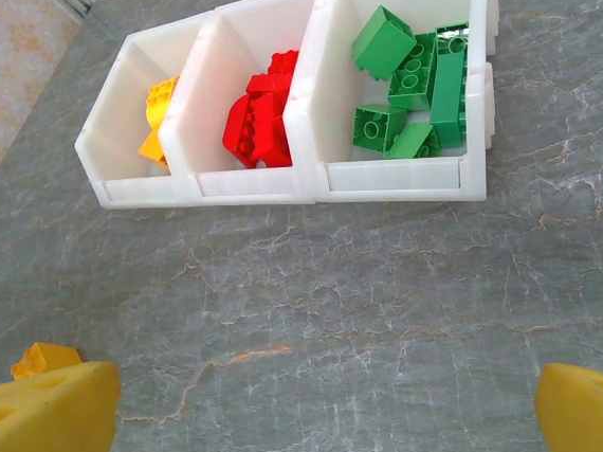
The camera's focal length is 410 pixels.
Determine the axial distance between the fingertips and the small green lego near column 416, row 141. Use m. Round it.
The small green lego near column 416, row 141 is 0.22m ahead.
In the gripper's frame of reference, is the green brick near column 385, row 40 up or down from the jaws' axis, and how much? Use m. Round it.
Move the gripper 0.06m up.
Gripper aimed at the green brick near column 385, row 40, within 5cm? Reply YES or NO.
NO
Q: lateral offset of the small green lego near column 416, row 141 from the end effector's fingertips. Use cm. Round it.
6cm right, more or less.
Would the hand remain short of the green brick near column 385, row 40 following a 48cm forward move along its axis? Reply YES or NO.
NO
